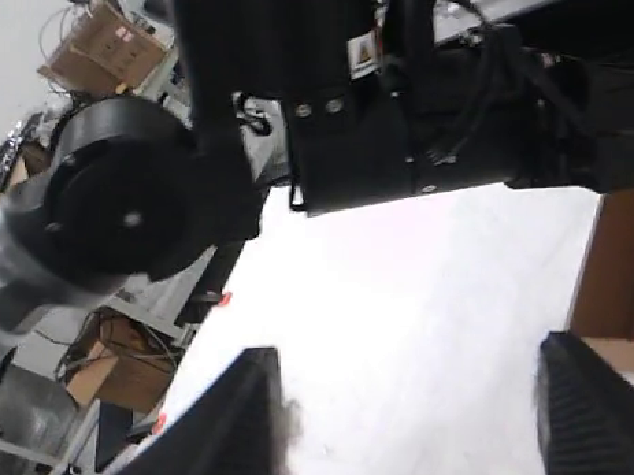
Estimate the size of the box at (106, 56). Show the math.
True size ≈ 32.2 cm
Endpoints: (80, 89), (133, 23)
Size in pixels = √((133 − 80)² + (89 − 23)²) = 85 px
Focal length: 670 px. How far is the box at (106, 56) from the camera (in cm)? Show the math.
Distance from the camera = focal length × true size / size in pixels = 670 × 32.2 / 85 = 253.8 cm
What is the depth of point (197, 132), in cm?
27.7
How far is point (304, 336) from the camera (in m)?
0.629
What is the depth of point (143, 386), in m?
2.364
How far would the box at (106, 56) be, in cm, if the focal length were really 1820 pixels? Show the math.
Distance from the camera = focal length × true size / size in pixels = 1820 × 32.2 / 85 = 689.5 cm
